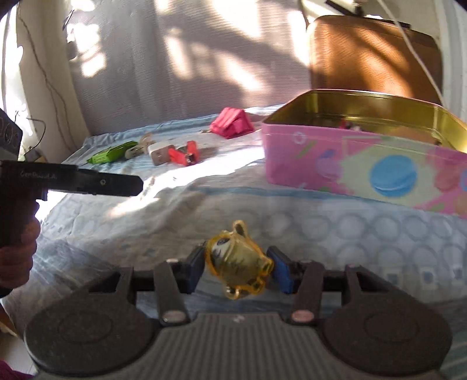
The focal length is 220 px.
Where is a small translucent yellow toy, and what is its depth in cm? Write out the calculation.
Position in the image: (234, 259)
Edges: (218, 234), (259, 292)
Apparent size = √((259 − 218)² + (292 − 234)²) = 71 px
Actual size ≈ 4.0 cm
Depth = focal length × actual size ÷ apparent size = 220 × 4.0 ÷ 71 = 12.4 cm
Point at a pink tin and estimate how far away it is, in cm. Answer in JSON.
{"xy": [419, 169], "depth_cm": 15.5}
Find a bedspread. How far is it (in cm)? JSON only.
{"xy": [90, 236], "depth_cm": 21.0}
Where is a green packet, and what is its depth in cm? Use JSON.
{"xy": [112, 153], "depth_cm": 41.4}
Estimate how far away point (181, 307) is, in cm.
6.2
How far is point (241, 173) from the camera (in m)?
0.28
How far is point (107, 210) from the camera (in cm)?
24.7
